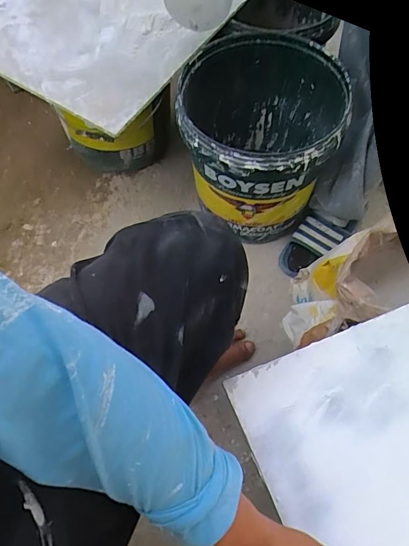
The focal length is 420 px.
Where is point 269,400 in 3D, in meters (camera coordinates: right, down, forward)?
(0.076, 0.148, 0.486)

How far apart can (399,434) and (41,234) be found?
0.843 metres

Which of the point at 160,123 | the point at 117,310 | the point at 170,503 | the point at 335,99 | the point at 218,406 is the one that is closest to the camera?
the point at 170,503

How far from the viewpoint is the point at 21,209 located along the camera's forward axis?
1049 mm

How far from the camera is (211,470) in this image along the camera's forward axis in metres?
0.330

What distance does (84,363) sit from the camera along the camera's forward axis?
0.261 m

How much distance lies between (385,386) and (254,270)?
0.506 meters

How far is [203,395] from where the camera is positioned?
0.818 m

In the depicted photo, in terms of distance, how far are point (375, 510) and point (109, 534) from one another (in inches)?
10.83

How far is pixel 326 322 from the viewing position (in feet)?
2.051

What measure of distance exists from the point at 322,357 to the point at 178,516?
26.6 cm

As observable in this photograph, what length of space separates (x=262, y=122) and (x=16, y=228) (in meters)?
0.657

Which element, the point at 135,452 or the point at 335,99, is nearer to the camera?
the point at 135,452

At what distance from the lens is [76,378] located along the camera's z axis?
246mm

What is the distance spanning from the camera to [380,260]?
0.914 meters

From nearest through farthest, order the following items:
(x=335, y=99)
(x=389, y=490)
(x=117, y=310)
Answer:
(x=117, y=310) → (x=389, y=490) → (x=335, y=99)

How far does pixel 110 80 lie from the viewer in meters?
0.797

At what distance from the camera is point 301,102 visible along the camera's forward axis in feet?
3.130

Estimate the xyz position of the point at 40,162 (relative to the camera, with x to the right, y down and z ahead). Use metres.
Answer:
(-0.458, -0.309, 1.164)

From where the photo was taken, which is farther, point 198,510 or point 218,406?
point 218,406

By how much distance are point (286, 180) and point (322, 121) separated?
0.915 ft

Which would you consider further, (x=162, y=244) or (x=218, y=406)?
(x=218, y=406)

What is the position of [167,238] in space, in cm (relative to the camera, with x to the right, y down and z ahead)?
(-3.4, -3.2, 38.5)
